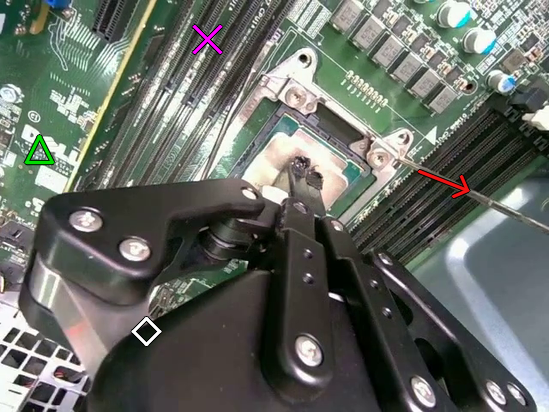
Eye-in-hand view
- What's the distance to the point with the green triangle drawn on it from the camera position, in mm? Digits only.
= 156
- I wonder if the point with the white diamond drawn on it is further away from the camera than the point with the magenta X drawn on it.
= no
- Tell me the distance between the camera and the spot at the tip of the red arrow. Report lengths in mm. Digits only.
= 115
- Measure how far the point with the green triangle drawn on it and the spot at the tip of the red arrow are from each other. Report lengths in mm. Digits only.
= 181
